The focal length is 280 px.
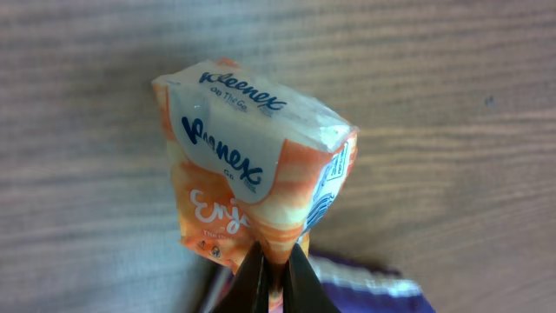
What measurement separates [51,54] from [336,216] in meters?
0.173

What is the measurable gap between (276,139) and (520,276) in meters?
0.322

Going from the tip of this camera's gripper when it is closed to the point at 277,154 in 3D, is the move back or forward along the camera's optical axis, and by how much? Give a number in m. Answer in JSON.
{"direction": "back", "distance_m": 0.020}

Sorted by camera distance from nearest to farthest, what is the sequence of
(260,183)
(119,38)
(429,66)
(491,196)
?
(260,183)
(119,38)
(429,66)
(491,196)

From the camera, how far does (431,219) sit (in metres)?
0.212

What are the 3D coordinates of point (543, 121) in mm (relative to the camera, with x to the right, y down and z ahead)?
(210, -27, 219)

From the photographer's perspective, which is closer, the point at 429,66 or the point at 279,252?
the point at 279,252

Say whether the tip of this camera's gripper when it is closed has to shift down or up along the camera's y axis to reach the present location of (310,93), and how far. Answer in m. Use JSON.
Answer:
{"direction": "up", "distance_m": 0.070}

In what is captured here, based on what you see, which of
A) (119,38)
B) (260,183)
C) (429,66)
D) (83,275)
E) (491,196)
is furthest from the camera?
(491,196)

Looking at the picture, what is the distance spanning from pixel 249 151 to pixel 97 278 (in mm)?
135

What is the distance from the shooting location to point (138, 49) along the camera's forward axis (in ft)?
0.425

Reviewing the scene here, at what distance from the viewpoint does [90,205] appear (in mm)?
141

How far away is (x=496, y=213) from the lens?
0.232 m

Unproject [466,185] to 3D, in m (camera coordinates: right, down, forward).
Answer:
(0.146, 0.023, 0.213)

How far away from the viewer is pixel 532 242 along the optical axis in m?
0.256

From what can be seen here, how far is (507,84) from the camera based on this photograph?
19.8cm

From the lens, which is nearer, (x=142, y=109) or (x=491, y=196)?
(x=142, y=109)

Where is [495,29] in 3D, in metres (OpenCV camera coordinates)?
(0.144, -0.082, 0.183)

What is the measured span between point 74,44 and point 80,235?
3.65 inches

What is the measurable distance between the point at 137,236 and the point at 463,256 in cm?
24.9

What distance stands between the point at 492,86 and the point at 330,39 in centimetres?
12.9

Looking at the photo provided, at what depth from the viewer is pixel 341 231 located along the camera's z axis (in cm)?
19.0

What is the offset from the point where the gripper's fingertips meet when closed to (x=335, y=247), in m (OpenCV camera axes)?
(0.041, 0.028, 0.097)

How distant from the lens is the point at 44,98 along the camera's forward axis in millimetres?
124

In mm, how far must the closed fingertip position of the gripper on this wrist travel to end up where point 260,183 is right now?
32

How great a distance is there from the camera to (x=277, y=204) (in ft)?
0.254
